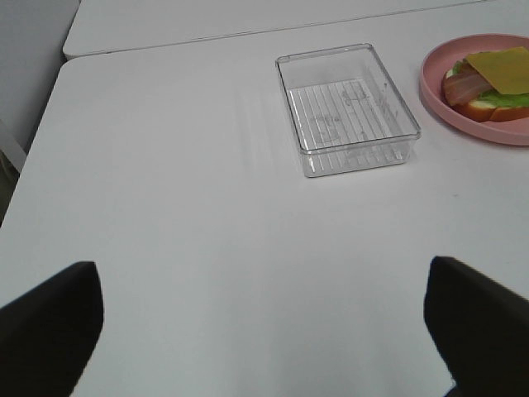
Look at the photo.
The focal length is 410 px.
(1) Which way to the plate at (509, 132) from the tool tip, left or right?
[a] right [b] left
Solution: [a] right
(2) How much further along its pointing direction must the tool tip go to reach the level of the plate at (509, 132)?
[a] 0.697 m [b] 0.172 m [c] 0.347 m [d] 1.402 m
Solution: [c] 0.347 m
